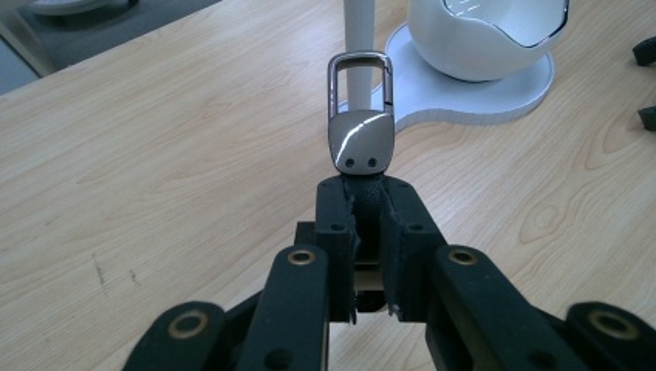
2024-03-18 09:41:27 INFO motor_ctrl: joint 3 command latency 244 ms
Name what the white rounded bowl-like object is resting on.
A flat white base
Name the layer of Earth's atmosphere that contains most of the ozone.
The stratosphere
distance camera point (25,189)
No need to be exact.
approx. 30 cm
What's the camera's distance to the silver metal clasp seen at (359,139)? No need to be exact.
approx. 11 cm
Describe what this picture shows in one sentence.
A black gripper holds a shiny silver metal clip above a light wood-grain table, with a white bowl-like object on a white base behind it.
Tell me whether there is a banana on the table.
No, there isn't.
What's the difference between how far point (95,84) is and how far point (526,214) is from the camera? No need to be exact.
approx. 11 cm
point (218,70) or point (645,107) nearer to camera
point (645,107)
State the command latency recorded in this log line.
The recorded command latency is 244 ms.
